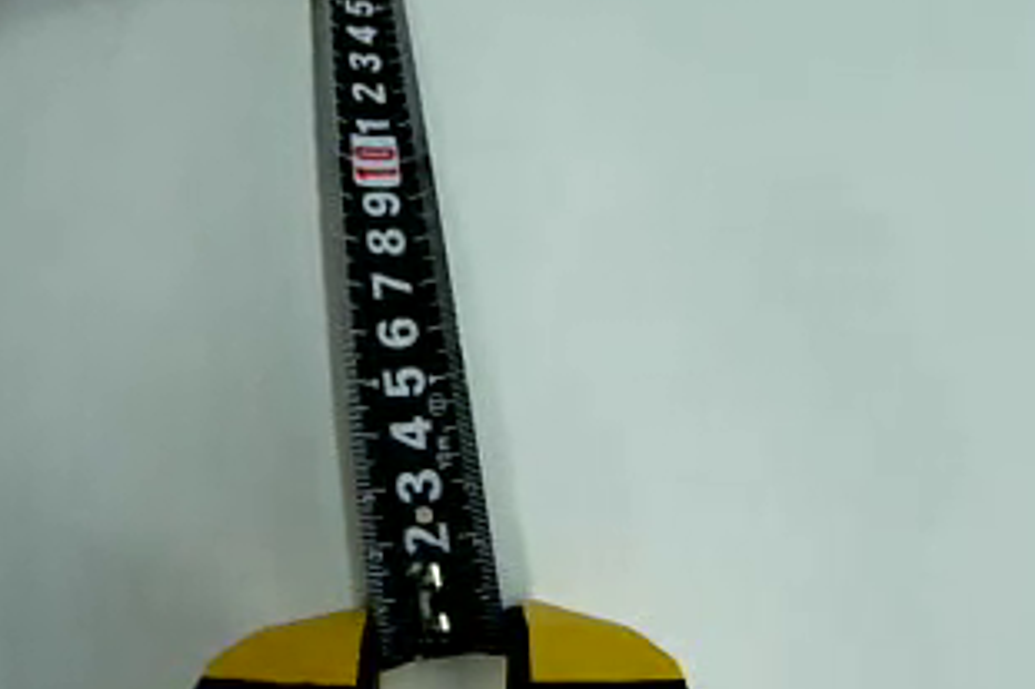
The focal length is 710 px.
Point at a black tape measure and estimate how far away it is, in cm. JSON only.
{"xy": [430, 587], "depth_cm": 10.5}
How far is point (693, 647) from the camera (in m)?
0.119
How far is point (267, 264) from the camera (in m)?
0.156
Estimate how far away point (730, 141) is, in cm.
16.2
